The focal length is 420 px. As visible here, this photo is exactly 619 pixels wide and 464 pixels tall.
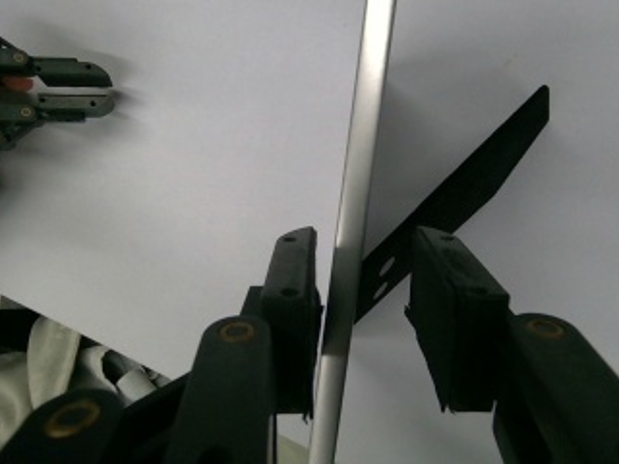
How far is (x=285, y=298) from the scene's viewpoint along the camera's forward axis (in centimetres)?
7.2

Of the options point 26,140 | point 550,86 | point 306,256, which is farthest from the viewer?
point 26,140

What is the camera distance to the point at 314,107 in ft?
0.820

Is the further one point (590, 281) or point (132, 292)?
point (132, 292)

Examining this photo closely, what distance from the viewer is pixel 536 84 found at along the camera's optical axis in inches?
8.19

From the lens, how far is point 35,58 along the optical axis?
26.8 centimetres

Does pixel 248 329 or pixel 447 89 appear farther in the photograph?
pixel 447 89

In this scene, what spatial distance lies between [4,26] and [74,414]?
0.387 metres

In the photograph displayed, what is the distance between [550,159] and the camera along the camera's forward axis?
20.8cm

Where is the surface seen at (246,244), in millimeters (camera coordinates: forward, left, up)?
(273, 40, -8)

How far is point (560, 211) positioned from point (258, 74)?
0.189m

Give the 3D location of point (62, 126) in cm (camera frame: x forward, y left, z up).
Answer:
(31.9, 18.3, 7.8)

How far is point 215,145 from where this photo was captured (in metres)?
0.276

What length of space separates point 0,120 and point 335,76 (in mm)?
200

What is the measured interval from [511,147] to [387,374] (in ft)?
0.472

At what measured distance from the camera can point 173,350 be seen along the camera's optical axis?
0.984ft

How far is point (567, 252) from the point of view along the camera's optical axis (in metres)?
0.209

